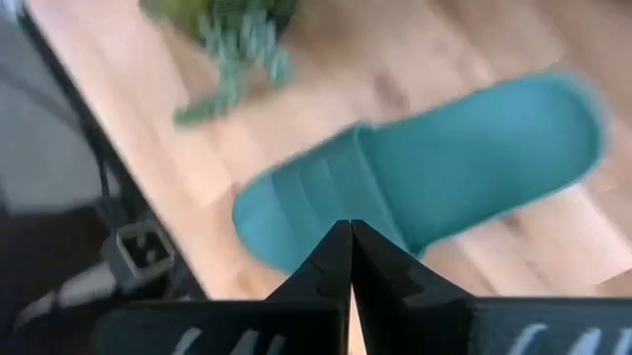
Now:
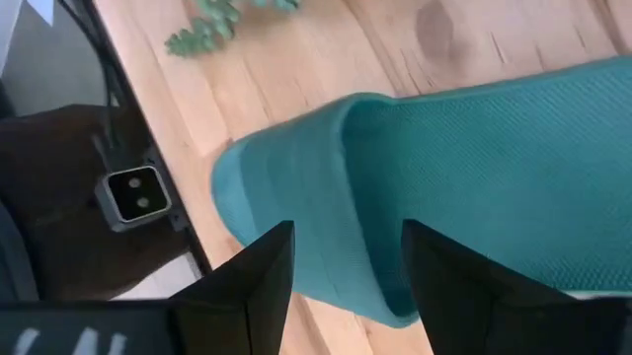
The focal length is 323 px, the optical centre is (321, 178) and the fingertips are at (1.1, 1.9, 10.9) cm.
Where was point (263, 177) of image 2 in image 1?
[300, 192]
